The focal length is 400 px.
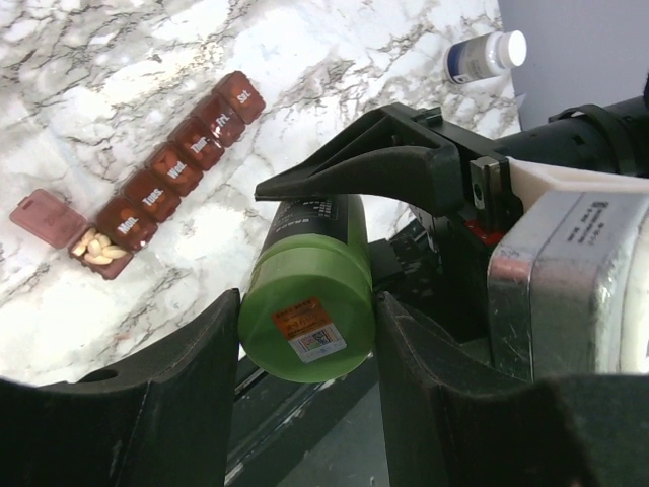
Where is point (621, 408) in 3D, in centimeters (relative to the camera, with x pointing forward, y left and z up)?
(3.1, -2.3, -1.3)

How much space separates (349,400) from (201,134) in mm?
356

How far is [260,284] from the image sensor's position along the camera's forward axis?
0.131m

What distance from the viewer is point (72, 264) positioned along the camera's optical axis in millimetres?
304

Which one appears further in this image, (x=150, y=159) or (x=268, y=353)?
(x=150, y=159)

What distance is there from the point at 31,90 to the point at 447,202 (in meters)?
0.303

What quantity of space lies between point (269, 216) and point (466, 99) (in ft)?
1.138

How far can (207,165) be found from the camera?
1.096 ft

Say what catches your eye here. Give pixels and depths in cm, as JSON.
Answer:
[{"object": "marble table", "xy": [335, 60], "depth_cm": 41.8}, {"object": "red-brown weekly pill organizer", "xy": [172, 167], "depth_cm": 31.5}, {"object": "white bottle", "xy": [486, 55], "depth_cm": 46.9}]

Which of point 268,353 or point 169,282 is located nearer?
point 268,353

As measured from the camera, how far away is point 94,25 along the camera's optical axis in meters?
0.291

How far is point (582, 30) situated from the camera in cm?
54.7

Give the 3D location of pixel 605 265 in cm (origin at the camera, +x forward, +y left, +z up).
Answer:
(7.4, -5.2, -0.3)

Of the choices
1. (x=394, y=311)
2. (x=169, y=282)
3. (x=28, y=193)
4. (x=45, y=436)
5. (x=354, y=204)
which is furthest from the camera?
(x=169, y=282)

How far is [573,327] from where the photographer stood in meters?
0.078

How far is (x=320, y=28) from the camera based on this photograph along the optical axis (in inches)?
15.84

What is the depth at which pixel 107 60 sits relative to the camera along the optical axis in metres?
0.299

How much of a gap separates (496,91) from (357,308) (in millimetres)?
578
